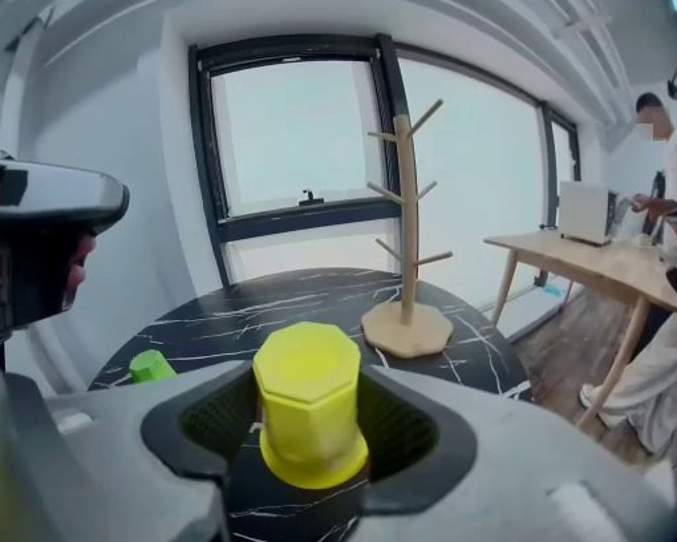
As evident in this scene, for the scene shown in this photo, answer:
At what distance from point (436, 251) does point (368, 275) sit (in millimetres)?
738

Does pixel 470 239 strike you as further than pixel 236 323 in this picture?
Yes

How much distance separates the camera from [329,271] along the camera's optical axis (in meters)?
0.682

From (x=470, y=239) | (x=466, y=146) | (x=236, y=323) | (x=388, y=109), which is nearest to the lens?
(x=236, y=323)

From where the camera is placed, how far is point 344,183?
3.092ft

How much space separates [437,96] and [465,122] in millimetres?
240

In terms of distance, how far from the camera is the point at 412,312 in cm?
34.6

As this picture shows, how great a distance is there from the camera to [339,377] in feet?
0.296

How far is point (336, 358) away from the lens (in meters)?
0.100

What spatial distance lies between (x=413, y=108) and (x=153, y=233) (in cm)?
130.6

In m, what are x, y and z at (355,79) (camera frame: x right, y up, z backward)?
(0.118, 0.957, -0.776)

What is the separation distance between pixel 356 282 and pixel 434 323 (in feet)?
0.876

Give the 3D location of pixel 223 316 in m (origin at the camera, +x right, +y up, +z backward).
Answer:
(-0.278, -0.116, -0.435)

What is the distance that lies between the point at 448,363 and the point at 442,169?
3.615ft

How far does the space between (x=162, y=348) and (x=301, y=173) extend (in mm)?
870

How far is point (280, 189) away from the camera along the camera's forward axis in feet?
2.859

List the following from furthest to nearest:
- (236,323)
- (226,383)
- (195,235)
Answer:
(195,235), (236,323), (226,383)

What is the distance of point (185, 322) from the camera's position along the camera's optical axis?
0.415 m

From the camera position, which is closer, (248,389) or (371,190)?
(248,389)

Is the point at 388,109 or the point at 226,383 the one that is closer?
the point at 226,383

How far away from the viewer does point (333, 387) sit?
86mm

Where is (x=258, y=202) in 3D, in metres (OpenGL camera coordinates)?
(-0.374, 0.325, -0.863)

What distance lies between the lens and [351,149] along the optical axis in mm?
895
